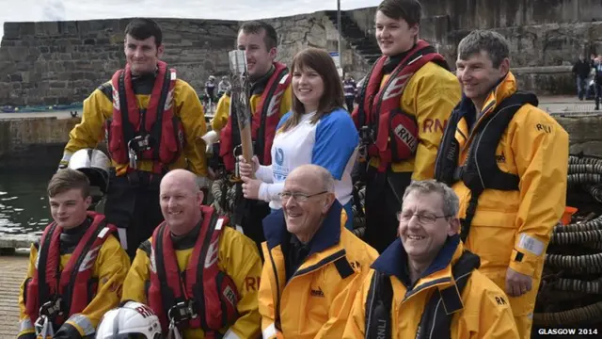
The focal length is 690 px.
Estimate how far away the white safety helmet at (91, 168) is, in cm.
451.6
